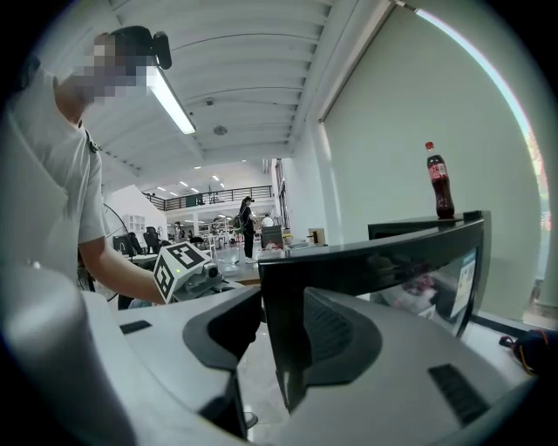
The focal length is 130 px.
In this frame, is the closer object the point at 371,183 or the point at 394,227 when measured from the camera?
the point at 394,227

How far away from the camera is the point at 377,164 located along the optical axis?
914mm

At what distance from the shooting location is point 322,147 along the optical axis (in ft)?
5.34

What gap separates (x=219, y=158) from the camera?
2476 mm

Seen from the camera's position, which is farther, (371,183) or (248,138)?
(248,138)

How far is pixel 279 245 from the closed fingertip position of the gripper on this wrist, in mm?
2871

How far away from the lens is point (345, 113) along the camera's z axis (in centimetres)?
111.2

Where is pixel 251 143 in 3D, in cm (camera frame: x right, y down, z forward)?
(-65.0, -167.3, 246.2)

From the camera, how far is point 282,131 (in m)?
2.22

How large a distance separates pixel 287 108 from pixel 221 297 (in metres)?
2.45

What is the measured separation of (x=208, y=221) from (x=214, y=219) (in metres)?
0.29

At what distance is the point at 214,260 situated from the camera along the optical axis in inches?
139.07

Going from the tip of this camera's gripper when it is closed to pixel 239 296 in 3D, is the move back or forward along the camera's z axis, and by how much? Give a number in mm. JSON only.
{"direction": "back", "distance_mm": 28}

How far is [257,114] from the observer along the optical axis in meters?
1.72

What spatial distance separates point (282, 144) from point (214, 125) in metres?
1.44

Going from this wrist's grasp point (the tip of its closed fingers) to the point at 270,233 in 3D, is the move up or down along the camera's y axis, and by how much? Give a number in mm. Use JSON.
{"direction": "down", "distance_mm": 188}

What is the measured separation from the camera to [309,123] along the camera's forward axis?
164.5 cm

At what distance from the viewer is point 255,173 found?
539.5 cm

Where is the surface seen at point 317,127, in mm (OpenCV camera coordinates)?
(512, -1402, 1644)

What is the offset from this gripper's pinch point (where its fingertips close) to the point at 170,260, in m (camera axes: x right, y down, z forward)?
(-0.156, 0.002, 0.047)

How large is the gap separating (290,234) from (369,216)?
2.68m

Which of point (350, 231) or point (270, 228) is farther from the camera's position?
point (270, 228)

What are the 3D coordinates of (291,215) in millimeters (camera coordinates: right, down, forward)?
(238, -208, 3487)

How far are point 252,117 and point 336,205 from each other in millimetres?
1892

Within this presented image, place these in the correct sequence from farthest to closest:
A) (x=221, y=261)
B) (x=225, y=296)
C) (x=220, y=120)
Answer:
1. (x=221, y=261)
2. (x=220, y=120)
3. (x=225, y=296)

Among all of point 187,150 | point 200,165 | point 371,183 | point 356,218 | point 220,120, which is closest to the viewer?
point 371,183

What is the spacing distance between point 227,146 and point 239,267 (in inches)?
104.22
